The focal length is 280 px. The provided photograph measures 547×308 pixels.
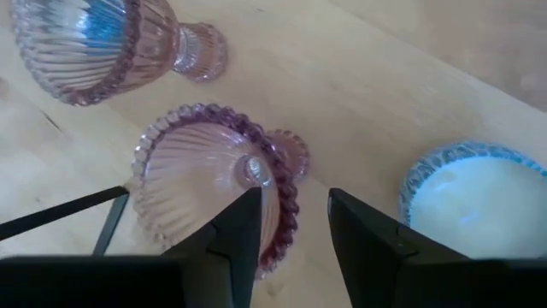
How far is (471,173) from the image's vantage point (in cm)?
11.7

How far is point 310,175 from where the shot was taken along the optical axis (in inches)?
7.00

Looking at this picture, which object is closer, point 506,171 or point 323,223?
point 506,171

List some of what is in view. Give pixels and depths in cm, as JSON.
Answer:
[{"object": "blue-patterned cream holder", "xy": [466, 205], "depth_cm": 12.2}, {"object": "cup", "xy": [205, 179], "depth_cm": 11.2}]

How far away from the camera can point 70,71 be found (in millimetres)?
116

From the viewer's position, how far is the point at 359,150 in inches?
6.48

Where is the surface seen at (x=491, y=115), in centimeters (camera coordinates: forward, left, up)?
(13.9, -11.1, 1.9)

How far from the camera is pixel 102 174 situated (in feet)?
0.802

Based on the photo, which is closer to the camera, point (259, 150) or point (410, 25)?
point (259, 150)

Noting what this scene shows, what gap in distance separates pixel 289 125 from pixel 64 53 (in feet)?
0.390

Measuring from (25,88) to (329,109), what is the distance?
0.952 feet

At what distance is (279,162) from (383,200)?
101 millimetres

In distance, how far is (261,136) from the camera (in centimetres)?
9.0

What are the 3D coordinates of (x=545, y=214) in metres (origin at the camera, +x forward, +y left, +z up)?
(0.112, -0.111, -0.025)

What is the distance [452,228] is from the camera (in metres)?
0.125

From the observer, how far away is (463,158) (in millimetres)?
116

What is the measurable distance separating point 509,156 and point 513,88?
45 mm
